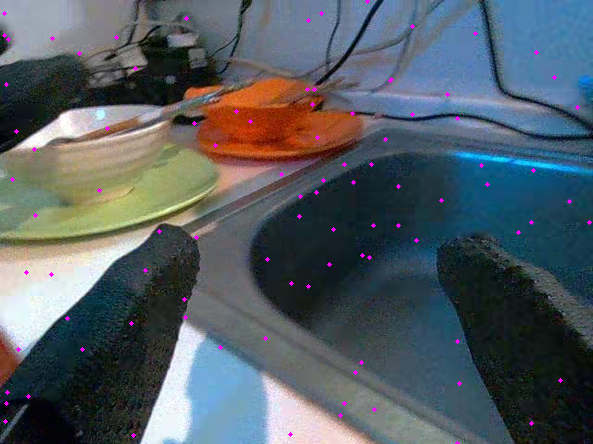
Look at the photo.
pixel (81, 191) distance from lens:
303 mm
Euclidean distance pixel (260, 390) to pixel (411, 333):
296 mm
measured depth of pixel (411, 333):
413 mm
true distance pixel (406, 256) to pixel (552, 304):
438 mm
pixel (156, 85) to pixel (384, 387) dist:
692 mm
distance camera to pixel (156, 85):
696 mm
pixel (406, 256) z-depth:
491 mm
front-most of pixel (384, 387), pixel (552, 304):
Pixel (552, 304)
